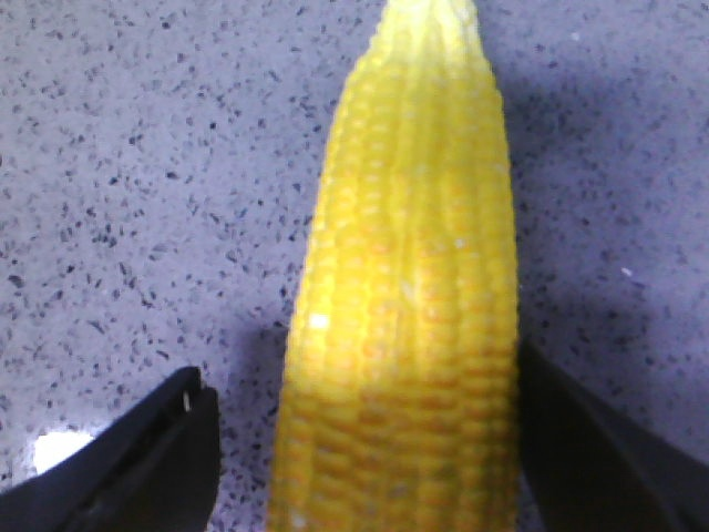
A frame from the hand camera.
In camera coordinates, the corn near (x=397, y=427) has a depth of 9.8 cm.
